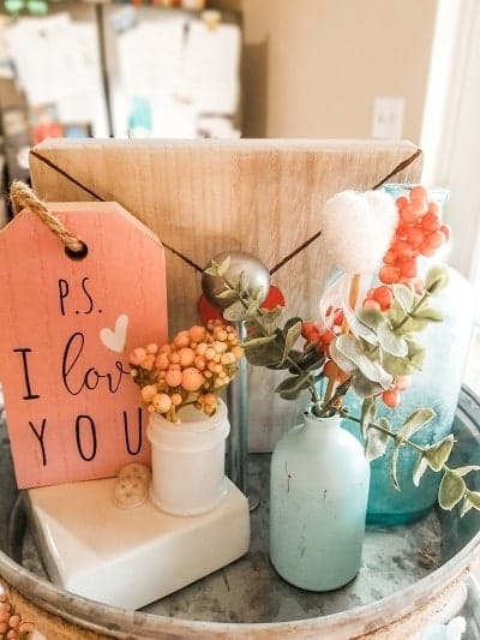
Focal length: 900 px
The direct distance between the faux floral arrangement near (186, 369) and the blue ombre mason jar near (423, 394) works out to 142 mm.
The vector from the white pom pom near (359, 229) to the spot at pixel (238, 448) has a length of 176 mm.
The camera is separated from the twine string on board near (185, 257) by 516 mm.
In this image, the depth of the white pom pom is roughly 390 mm.
